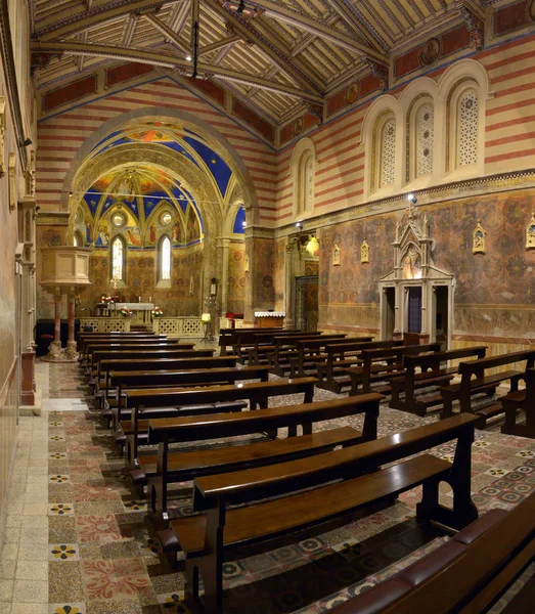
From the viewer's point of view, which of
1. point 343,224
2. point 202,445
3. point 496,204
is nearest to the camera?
point 202,445

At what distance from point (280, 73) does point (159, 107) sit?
4.79m

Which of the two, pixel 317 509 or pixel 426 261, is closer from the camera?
pixel 317 509

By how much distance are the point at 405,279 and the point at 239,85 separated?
1064 cm

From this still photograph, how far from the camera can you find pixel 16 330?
6551mm

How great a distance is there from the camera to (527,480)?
464cm

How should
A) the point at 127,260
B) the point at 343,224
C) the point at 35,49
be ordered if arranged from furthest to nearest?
the point at 127,260 > the point at 343,224 > the point at 35,49

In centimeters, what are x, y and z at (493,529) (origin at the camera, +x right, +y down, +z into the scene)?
(87, 86, 190)

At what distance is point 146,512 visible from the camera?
12.9 ft

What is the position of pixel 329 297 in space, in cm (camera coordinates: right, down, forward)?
(208, -32, 1641)

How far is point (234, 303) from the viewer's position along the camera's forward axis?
80.7 ft

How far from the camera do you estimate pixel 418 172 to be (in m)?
13.2

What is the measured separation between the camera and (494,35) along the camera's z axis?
1092cm

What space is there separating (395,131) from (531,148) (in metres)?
4.43

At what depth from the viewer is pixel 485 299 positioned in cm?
1091

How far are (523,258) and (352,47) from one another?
728 centimetres

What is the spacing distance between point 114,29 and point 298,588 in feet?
53.6

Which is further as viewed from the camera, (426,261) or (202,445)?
(426,261)

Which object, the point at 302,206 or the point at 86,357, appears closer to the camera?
the point at 86,357

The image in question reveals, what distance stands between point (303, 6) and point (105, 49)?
5.67 m

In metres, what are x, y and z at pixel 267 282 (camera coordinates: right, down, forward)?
(0.00, -0.96, 19.70)

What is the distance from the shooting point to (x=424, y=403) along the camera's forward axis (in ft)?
24.0

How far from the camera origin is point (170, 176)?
89.5ft
